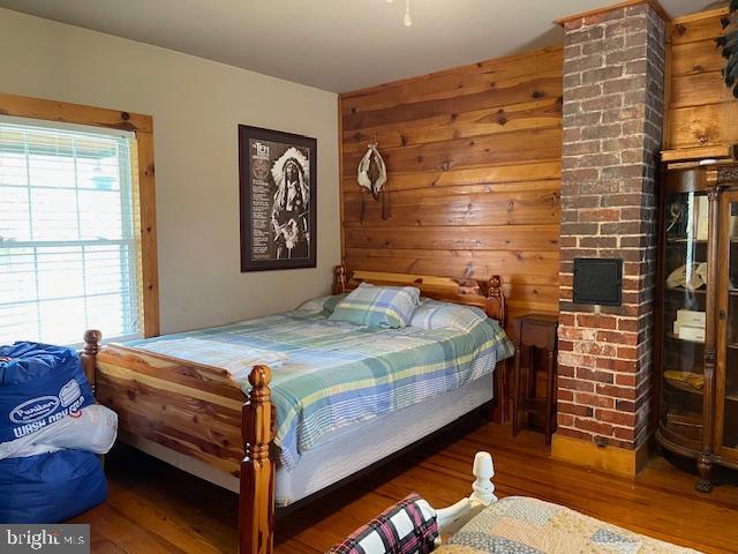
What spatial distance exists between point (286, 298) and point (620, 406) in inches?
98.6

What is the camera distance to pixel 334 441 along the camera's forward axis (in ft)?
8.45

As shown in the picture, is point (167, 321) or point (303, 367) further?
point (167, 321)

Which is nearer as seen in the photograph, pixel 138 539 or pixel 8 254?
pixel 138 539

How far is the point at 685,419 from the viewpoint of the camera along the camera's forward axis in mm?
3070

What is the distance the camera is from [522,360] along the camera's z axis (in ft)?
12.8

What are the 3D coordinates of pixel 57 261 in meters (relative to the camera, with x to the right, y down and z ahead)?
(-1.72, -0.09, 3.15)

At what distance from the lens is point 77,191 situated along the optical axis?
126 inches

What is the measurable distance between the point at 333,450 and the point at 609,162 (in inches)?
81.6

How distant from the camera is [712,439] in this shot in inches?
114

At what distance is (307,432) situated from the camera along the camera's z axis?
2316 mm

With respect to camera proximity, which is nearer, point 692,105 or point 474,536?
point 474,536

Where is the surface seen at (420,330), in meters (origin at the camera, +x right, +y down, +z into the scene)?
(0.33, 0.35, 3.68)

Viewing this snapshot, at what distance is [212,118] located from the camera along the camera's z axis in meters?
3.86

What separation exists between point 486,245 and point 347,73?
1.60 metres

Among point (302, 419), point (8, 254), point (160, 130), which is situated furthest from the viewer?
point (160, 130)

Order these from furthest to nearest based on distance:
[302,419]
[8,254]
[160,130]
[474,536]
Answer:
[160,130], [8,254], [302,419], [474,536]

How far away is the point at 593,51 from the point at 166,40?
2.45m

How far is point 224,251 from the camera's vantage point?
3992 mm

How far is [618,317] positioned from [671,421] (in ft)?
2.17

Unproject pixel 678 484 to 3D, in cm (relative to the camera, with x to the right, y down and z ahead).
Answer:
(161, 108, 298)

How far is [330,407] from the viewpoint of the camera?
2457mm

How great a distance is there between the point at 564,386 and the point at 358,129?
2.61m
